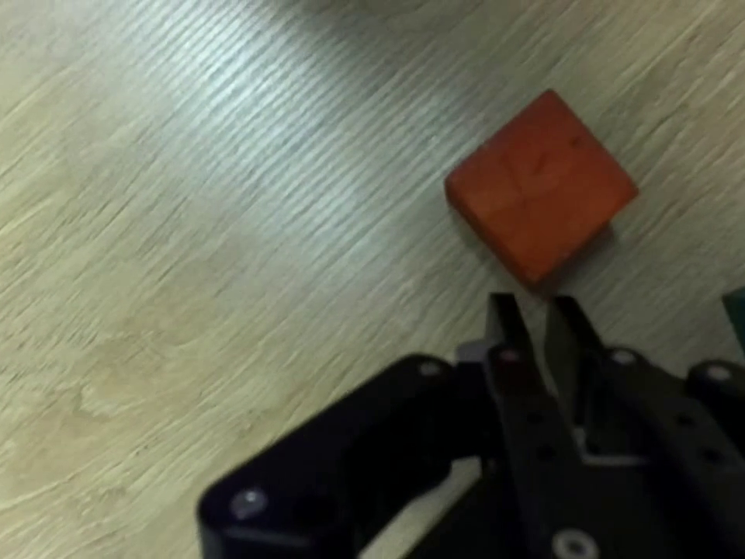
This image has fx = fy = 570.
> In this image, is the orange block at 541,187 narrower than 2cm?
no
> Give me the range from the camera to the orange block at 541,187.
Depth: 0.155m.
